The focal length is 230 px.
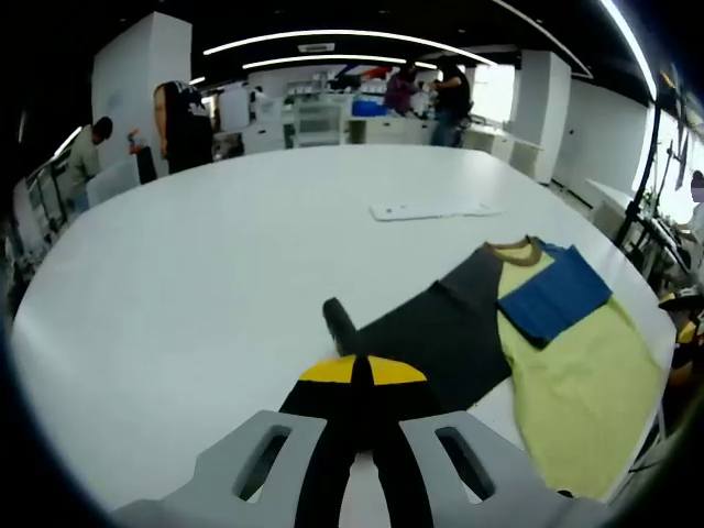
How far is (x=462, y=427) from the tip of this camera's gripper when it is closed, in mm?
79

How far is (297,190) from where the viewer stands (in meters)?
0.492

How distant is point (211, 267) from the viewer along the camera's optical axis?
29.5 cm

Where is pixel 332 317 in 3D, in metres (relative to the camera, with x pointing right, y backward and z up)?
(-0.021, -0.165, -0.040)

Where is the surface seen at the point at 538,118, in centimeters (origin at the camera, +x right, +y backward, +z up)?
(286.3, -241.2, 231.7)

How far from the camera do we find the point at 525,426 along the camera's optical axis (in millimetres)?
139

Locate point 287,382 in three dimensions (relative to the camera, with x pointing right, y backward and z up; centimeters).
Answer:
(-6.7, -18.5, -11.0)

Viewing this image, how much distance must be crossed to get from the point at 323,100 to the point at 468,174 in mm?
1730

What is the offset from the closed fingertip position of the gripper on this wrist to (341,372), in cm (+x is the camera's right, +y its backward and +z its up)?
(-0.6, 3.0, 0.2)

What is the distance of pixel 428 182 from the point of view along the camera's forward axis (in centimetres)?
54.9

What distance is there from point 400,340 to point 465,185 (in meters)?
0.498

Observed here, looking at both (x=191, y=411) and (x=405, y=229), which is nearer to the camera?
(x=191, y=411)

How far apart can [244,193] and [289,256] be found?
0.296m

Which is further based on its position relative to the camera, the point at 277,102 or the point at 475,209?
the point at 277,102

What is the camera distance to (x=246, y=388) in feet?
0.580

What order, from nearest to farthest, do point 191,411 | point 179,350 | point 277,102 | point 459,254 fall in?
point 191,411 → point 179,350 → point 459,254 → point 277,102

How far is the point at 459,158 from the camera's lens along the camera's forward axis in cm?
77.9

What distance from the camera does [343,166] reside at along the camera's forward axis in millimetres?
626

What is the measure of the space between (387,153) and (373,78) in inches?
225.62

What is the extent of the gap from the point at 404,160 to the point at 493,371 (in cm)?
67.4

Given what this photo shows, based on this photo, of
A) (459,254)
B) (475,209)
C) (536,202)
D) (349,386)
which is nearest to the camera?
(349,386)

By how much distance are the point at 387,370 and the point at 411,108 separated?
2.760 m

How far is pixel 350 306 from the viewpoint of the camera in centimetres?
25.5

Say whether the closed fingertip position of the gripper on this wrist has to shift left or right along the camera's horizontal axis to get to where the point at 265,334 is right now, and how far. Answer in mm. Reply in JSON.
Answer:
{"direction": "left", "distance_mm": 97}

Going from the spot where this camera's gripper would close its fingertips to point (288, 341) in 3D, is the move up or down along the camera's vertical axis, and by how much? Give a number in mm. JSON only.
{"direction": "down", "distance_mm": 30}

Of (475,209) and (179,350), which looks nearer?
(179,350)

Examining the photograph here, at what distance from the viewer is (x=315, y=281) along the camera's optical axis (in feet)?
0.931
